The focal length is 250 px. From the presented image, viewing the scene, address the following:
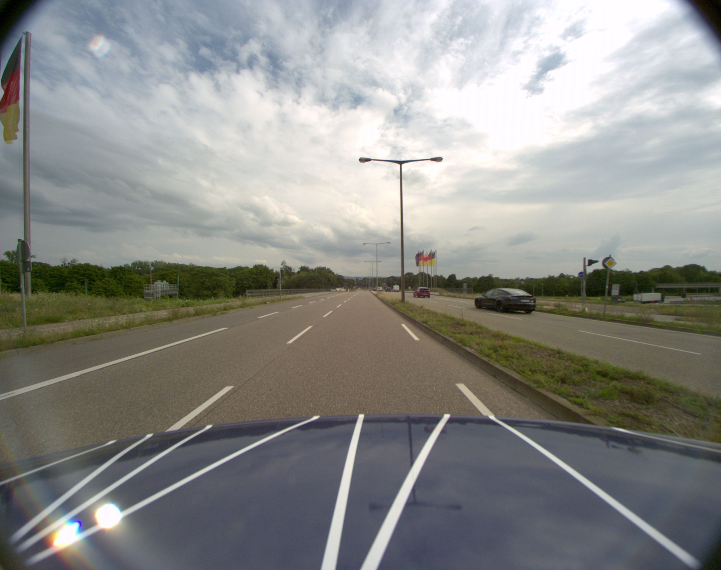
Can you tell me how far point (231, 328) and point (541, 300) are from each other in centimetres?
1471

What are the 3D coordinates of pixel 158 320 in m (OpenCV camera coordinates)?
(-9.52, 1.54, 11.86)

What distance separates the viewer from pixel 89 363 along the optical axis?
20.0ft

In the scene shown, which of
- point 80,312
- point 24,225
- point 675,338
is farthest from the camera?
point 24,225

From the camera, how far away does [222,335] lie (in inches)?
363

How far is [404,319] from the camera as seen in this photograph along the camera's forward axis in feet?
38.5

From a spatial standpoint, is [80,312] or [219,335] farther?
[80,312]

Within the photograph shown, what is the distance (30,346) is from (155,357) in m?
4.16

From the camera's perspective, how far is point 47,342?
7531 mm

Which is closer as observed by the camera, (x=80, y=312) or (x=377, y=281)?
(x=80, y=312)

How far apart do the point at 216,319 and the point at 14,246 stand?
774 cm

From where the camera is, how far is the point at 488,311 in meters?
16.2

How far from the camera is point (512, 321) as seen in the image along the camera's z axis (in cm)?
1166

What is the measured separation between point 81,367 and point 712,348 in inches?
627

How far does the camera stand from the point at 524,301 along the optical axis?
42.5 feet

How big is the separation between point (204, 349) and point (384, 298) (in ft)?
60.2

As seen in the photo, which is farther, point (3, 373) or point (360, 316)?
point (360, 316)

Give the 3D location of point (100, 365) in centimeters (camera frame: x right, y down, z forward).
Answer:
(-613, 182, 594)

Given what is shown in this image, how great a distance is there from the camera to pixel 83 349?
7712mm

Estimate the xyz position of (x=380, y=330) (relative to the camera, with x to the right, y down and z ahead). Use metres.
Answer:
(0.66, 1.54, 9.16)

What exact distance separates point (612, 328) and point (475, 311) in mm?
6742

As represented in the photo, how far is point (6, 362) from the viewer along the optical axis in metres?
6.53

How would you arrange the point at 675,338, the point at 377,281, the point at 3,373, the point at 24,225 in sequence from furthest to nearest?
the point at 377,281 → the point at 24,225 → the point at 675,338 → the point at 3,373
